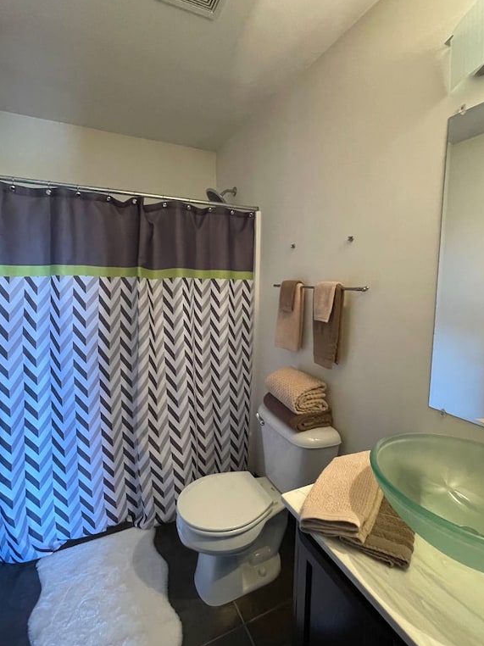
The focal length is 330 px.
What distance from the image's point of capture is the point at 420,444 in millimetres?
932

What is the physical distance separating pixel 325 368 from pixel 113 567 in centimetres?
142

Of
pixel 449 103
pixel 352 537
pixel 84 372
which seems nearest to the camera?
pixel 352 537

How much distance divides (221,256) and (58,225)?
85 cm

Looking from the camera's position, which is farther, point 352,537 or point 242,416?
point 242,416

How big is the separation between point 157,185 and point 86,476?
1.91 meters

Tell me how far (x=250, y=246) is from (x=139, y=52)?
1060 millimetres

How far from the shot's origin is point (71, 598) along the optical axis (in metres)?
1.48

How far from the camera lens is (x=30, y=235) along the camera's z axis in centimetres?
152

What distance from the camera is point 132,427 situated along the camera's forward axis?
1836 mm

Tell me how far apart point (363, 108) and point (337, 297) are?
737 mm

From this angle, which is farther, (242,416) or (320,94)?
(242,416)

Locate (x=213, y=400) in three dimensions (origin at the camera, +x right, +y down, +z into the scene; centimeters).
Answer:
(-18, 47, 201)

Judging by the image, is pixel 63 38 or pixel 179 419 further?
pixel 179 419

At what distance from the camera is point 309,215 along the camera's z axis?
5.09 feet

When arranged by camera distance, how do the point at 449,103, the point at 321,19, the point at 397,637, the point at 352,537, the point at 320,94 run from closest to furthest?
the point at 397,637 → the point at 352,537 → the point at 449,103 → the point at 321,19 → the point at 320,94

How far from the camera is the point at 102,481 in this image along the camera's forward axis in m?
1.81

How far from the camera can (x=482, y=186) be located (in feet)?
2.99

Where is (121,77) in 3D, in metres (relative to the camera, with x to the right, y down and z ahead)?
(-0.59, -1.21, 1.56)

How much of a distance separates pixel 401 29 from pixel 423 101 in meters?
0.29

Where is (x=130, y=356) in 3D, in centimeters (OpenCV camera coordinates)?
(-61, 18, 179)

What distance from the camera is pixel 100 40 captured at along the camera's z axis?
4.30ft

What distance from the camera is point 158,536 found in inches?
72.2
